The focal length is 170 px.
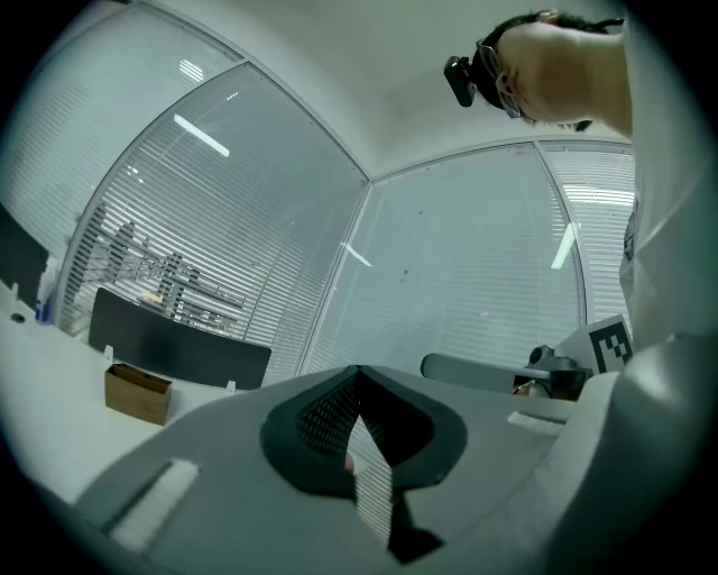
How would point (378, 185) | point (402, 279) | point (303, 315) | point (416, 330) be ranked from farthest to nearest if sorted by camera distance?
point (378, 185) > point (303, 315) > point (402, 279) > point (416, 330)

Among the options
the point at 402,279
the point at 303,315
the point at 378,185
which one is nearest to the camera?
the point at 402,279

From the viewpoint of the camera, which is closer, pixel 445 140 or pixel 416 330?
pixel 416 330

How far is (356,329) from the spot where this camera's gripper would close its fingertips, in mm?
695

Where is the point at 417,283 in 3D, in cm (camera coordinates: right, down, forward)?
(24.1, -1.1, 68.4)

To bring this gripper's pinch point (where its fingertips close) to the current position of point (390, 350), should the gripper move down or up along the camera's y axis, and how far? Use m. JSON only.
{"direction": "down", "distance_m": 0.203}

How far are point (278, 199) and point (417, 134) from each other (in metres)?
1.366

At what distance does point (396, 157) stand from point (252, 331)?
1.576 metres

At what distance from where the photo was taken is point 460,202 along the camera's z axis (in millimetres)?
696

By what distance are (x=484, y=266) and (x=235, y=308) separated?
3.315ft

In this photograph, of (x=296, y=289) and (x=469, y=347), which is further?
(x=296, y=289)

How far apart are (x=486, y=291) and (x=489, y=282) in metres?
0.036

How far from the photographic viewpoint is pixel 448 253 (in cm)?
64.7

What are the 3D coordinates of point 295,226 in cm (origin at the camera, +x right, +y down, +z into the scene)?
(-33.5, -31.3, 82.4)

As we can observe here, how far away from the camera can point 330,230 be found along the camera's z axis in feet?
3.274

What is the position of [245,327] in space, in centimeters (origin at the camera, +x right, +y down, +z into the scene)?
(-51.5, 18.5, 66.5)

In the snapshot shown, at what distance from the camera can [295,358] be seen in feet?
2.857

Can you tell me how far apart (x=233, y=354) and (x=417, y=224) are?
1043 mm

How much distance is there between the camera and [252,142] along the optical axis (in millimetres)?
581

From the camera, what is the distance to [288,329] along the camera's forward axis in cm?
83.9

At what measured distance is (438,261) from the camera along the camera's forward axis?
2.182 ft

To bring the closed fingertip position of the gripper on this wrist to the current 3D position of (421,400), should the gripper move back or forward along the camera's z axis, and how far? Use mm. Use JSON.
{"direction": "back", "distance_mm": 48}

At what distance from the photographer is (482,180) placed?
0.657 meters

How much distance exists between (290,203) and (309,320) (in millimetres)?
640

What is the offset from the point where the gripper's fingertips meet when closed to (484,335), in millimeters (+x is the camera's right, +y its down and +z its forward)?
(389, 104, 351)

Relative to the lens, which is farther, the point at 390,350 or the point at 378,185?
the point at 378,185

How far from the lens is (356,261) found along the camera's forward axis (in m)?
0.985
